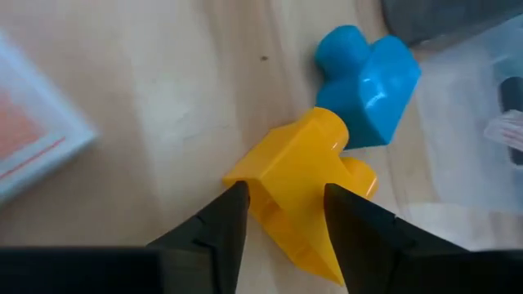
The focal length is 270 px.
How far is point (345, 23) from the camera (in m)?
0.18
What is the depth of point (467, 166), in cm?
25.5
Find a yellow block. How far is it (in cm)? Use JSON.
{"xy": [288, 168], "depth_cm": 10.3}
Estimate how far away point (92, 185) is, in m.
0.09
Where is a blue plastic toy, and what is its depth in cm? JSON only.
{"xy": [373, 72], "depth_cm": 13.7}
